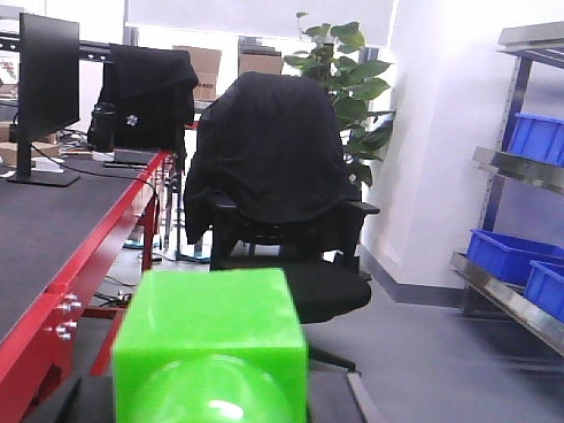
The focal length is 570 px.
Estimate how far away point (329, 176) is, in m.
2.06
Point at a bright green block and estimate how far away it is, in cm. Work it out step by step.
Pixel: (211, 353)
Endpoints: (116, 410), (304, 410)
Size in the image = 304 - 116 = 188 px
True size: about 3.0 cm
Depth = focal length * true size / size in the image = 570 * 3.0 / 188 = 9.1 cm
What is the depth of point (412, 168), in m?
2.62
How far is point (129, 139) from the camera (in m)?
2.30
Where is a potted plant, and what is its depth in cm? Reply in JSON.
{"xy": [352, 83], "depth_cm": 285.4}
